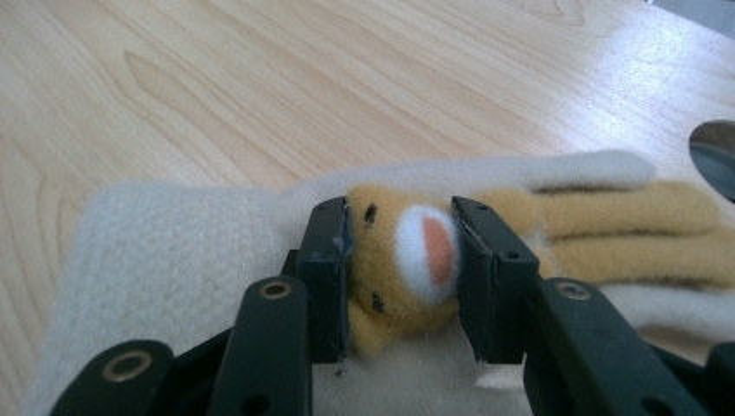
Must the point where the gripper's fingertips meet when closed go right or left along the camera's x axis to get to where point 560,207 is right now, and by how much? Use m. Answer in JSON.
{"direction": "right", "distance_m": 0.045}

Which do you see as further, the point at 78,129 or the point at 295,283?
the point at 78,129

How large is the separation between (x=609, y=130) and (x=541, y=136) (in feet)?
0.102

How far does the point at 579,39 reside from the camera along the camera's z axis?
0.187m

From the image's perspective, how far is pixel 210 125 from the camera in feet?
0.469

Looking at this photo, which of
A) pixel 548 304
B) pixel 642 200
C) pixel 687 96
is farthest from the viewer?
pixel 687 96

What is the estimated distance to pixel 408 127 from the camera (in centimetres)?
15.1

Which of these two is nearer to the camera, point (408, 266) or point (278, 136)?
point (408, 266)

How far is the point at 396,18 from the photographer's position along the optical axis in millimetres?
184

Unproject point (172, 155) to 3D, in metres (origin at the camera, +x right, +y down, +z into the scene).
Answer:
(-0.070, -0.019, 0.135)

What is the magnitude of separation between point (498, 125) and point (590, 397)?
0.405 ft

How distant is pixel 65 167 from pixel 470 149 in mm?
146

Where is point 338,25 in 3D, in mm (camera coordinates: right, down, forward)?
(-13, -86, 178)

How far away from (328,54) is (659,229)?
0.139 metres

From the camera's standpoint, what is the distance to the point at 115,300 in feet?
0.288

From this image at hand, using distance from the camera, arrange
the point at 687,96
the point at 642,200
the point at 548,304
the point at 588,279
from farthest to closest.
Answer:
1. the point at 687,96
2. the point at 642,200
3. the point at 588,279
4. the point at 548,304

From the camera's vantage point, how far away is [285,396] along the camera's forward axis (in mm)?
48

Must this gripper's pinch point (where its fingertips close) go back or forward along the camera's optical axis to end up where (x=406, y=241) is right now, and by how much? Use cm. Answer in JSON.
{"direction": "back", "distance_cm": 2.8}

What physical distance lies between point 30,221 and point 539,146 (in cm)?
18.2

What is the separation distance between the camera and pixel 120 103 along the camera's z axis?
14.5 centimetres

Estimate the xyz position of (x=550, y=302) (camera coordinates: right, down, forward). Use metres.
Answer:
(0.031, 0.016, 0.064)

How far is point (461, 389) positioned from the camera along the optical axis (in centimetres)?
8.6

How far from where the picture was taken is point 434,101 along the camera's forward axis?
0.159 metres

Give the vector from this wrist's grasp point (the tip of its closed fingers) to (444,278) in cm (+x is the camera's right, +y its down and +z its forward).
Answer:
(0.8, 0.9, -2.9)

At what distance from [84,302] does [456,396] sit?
0.098m

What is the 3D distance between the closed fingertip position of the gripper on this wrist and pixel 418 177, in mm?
21

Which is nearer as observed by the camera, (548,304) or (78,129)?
(548,304)
